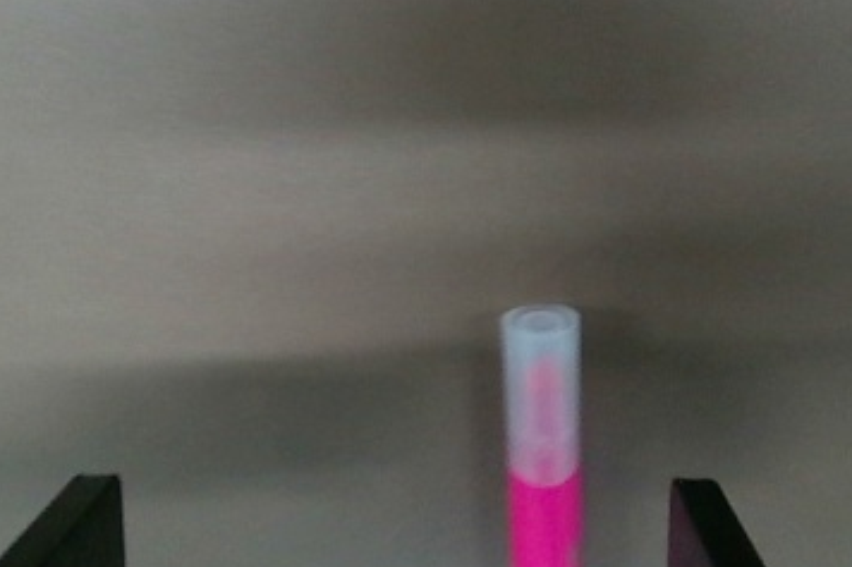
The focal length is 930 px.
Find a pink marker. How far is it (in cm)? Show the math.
Position in the image: (537, 331)
Opposite edges: (511, 509), (580, 508)
Apparent span = √((580 - 511)² + (509 - 508)²) = 69 px
True span ≈ 1.5 cm
Distance = focal length × true span / apparent span = 930 × 1.5 / 69 = 20.2 cm
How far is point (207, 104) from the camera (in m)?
0.18
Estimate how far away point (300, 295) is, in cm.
19.4
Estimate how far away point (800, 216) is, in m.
0.19
